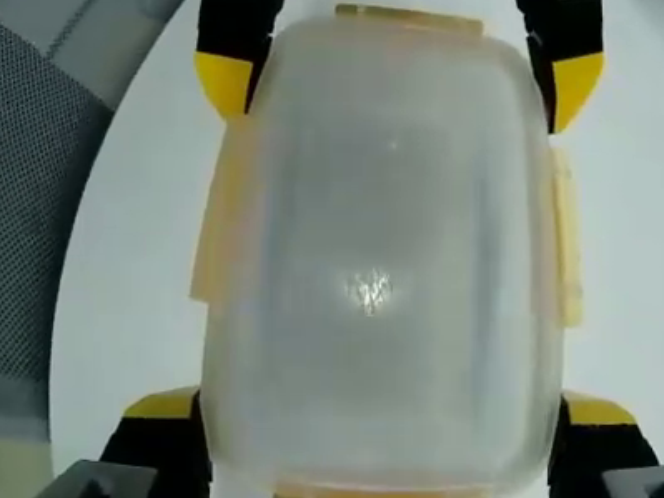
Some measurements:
[INFO] the surface at x=125, y=423 camera depth (cm): 7
[INFO] camera range to the lid at x=385, y=252 (cm): 12
[INFO] depth to the surface at x=656, y=380 (cm): 14
[INFO] camera depth of the surface at x=455, y=204 (cm): 12
